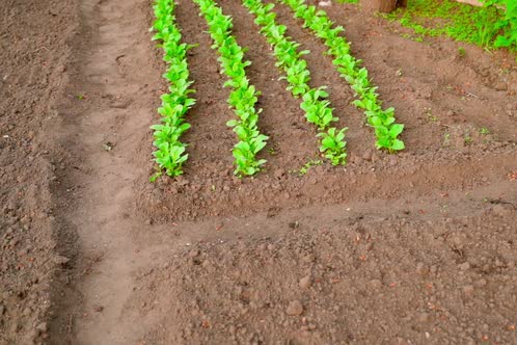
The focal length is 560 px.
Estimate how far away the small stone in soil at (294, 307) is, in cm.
369.9
